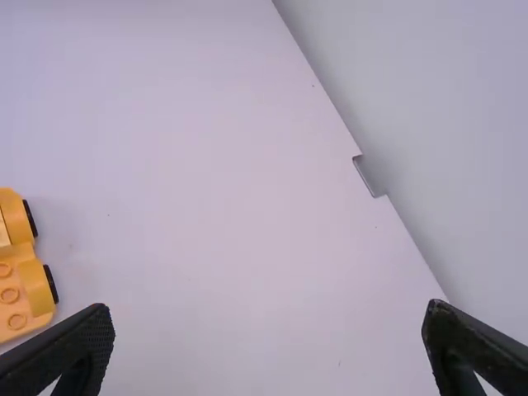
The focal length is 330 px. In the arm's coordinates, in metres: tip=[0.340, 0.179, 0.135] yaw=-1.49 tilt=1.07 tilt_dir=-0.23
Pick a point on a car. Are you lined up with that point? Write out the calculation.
Car: at (21, 301)
Going straight down, the gripper lands at: (147, 362)
Error right in the picture: about -0.083 m
Error up in the picture: about 0.028 m
Picture right, in the arm's axes = (cos(yaw), sin(yaw)) = (cos(-1.49), sin(-1.49)) = (0.081, -0.997)
Picture up, in the arm's axes = (-sin(yaw), cos(yaw)) = (0.997, 0.081)
Move = error right * picture right + error up * picture up = -0.083 * (0.081, -0.997) + 0.028 * (0.997, 0.081) = (0.021, 0.085) m
Target = tip + move = (0.340, 0.179) + (0.021, 0.085) = (0.361, 0.264) m
Length of the move = sqrt(0.021^2 + 0.085^2) = 0.088 m
Lined up (within 0.02 m)? 0.088 >= 0.02, so no
